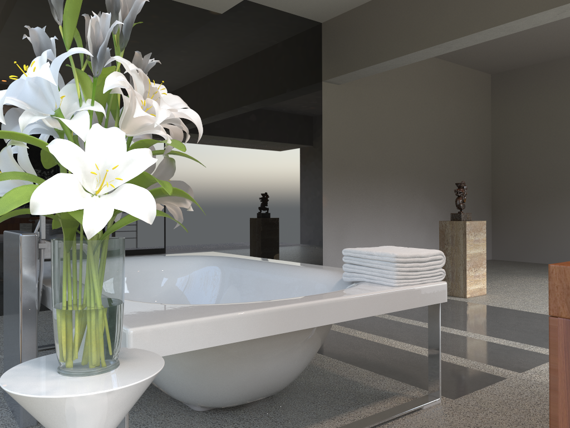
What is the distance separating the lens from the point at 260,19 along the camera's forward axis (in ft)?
17.3

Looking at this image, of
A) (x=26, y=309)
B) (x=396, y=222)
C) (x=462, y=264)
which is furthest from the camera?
(x=396, y=222)

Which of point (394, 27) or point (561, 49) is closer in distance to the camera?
point (394, 27)

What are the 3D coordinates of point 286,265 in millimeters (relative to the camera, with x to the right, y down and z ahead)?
(8, 305, 2669)

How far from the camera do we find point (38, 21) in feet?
13.0

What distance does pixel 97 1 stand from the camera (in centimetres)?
423

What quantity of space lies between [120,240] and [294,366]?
3.60 feet

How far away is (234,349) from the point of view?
1694mm

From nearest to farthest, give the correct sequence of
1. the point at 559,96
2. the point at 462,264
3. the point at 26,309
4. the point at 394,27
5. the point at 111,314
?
the point at 111,314 → the point at 26,309 → the point at 462,264 → the point at 394,27 → the point at 559,96

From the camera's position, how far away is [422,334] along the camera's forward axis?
10.4 ft

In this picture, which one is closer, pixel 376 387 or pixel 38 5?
pixel 376 387

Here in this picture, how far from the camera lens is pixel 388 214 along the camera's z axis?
6484 millimetres

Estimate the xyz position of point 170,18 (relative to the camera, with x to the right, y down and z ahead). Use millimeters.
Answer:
(-1075, -1793, 4641)

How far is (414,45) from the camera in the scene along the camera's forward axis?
15.5 feet

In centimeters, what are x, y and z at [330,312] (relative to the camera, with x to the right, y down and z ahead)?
(15, 34, 163)

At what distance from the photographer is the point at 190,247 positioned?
4.75 m

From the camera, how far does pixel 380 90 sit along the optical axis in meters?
6.41

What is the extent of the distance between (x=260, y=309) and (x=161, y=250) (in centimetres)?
329

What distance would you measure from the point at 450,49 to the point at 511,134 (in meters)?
3.70

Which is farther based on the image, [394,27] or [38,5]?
[394,27]

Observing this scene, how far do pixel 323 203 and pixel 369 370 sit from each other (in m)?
3.44

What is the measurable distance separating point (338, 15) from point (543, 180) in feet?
13.5

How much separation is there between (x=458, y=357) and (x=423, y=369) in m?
0.32
